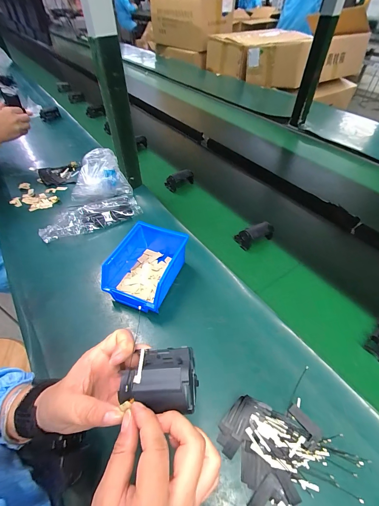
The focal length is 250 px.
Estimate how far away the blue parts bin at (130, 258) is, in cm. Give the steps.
Edge pixels: (162, 228), (121, 304)
Physical span ≈ 15.8 cm
Apparent span = √((162 - 121)² + (304 - 228)²) = 86 px
Depth = focal length × physical span / apparent span = 250 × 15.8 / 86 = 45.9 cm
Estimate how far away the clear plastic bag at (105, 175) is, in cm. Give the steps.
Edge pixels: (71, 193), (132, 193)
Physical span ≈ 15.1 cm
Apparent span = 132 - 71 = 61 px
Depth = focal length × physical span / apparent span = 250 × 15.1 / 61 = 61.9 cm
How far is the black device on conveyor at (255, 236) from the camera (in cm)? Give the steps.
Edge pixels: (237, 243), (273, 226)
Physical span ≈ 8.4 cm
Apparent span = √((273 - 237)² + (243 - 226)²) = 40 px
Depth = focal length × physical span / apparent span = 250 × 8.4 / 40 = 52.5 cm
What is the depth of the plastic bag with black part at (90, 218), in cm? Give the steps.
Edge pixels: (38, 230), (140, 206)
Physical span ≈ 24.5 cm
Apparent span = √((140 - 38)² + (230 - 206)²) = 105 px
Depth = focal length × physical span / apparent span = 250 × 24.5 / 105 = 58.3 cm
